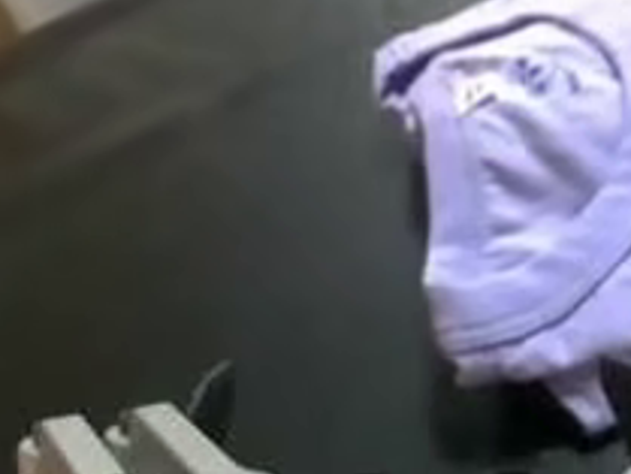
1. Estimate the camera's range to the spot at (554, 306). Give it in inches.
Close to 9.4 inches.
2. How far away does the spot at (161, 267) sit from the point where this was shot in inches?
14.8 inches, roughly.
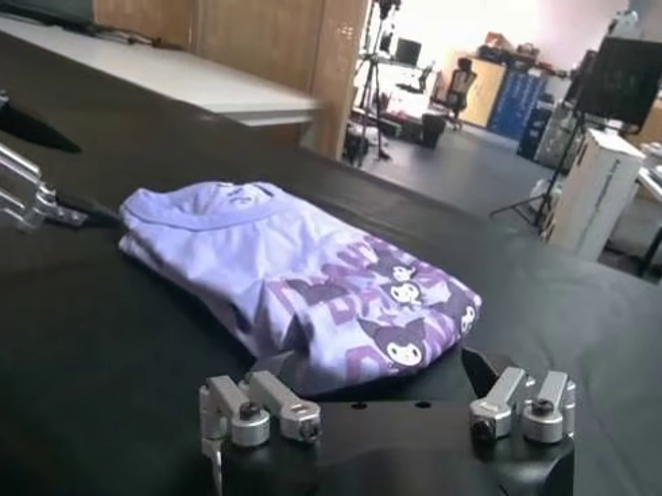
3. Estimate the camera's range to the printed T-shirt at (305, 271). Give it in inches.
Close to 13.1 inches.
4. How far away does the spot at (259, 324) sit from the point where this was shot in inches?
10.7 inches, roughly.
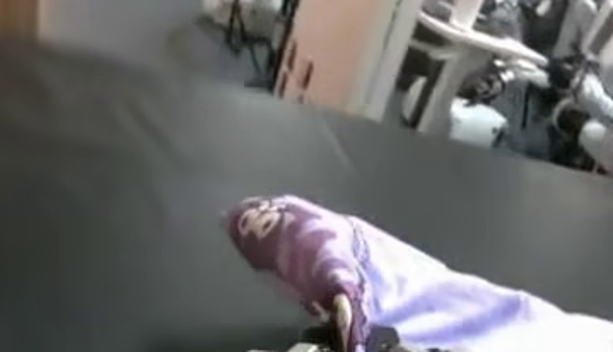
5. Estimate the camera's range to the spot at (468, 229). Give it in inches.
Close to 23.1 inches.
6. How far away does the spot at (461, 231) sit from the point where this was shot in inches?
22.9 inches, roughly.
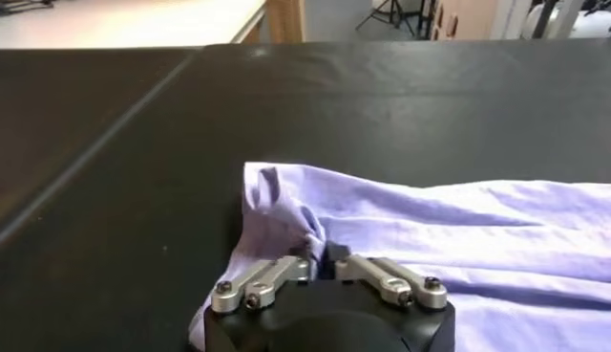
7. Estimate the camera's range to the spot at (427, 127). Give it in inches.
Close to 11.9 inches.
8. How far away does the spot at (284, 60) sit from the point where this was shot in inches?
16.5 inches, roughly.
